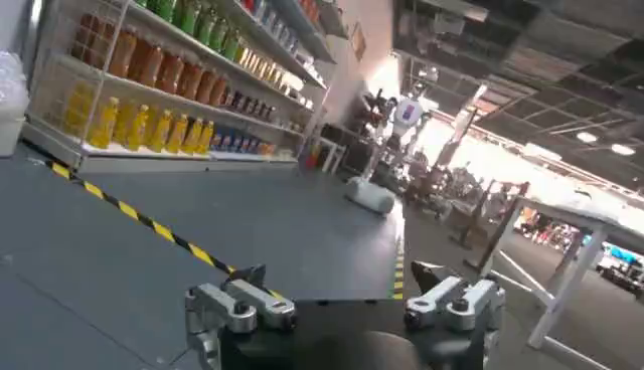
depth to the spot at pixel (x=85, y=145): 1.47 metres.
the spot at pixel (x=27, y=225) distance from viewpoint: 0.92 metres.
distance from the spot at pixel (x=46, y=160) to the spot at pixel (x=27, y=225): 0.61 metres.
